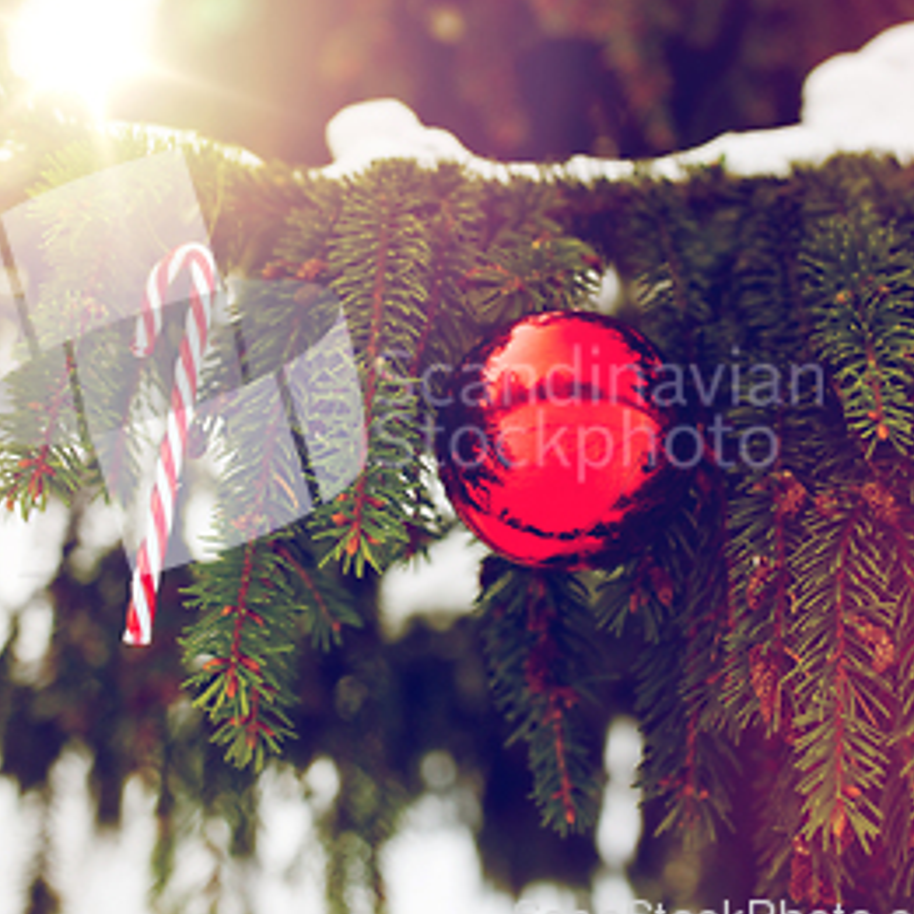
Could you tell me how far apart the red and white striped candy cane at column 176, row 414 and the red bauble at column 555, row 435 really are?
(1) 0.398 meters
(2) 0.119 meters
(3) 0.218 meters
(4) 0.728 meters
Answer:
2
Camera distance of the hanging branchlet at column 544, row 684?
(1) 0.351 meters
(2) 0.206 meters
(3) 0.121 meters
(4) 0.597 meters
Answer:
1
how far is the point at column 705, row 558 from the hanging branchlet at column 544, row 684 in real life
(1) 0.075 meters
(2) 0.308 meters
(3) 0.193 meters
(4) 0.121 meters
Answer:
1
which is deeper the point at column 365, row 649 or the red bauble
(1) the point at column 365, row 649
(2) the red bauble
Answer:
1
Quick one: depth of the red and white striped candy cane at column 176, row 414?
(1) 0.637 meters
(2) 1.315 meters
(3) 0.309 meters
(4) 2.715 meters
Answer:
3
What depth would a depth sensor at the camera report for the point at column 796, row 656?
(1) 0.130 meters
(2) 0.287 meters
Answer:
2
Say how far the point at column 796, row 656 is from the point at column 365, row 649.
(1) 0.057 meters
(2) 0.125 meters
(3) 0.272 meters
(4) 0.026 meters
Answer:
3
